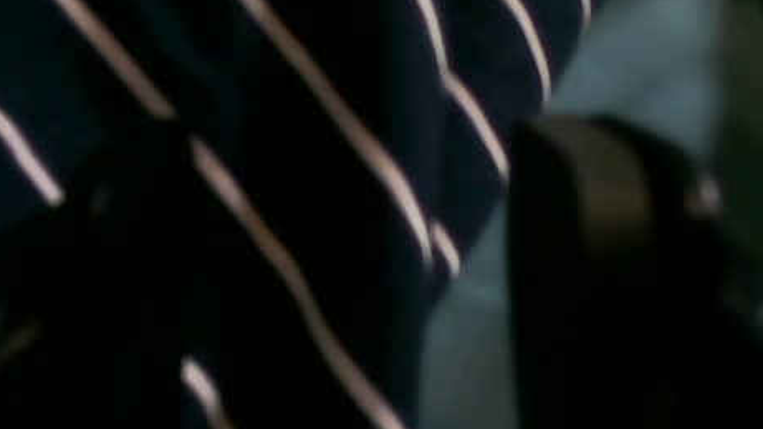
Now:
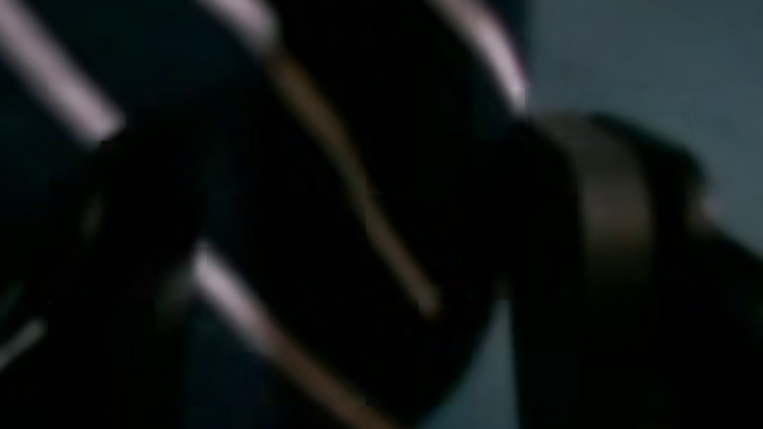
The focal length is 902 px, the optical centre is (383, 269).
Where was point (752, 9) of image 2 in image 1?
hidden
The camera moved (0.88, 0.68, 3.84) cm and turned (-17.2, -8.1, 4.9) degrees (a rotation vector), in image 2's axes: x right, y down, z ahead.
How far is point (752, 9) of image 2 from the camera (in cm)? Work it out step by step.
In image 1: hidden, so can't triangulate
Estimated depth ≈ 17.4 cm
